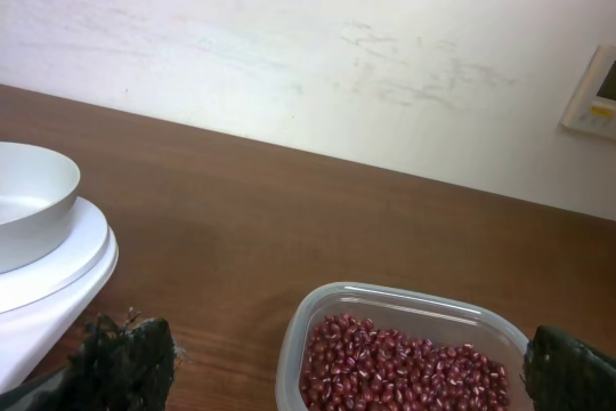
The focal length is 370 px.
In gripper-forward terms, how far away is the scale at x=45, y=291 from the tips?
Something like 12.4 centimeters.
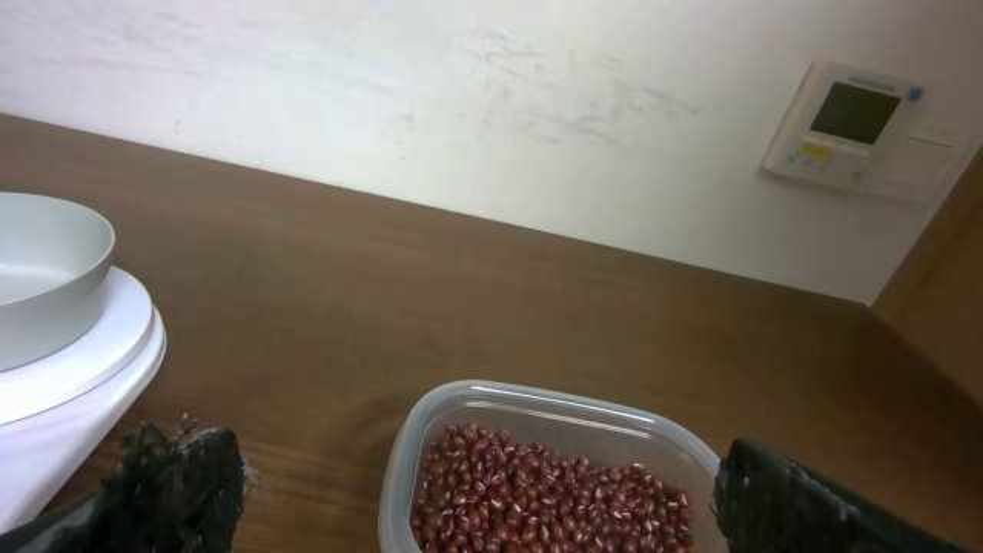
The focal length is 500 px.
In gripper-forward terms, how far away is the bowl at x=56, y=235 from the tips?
Something like 20.1 centimeters.
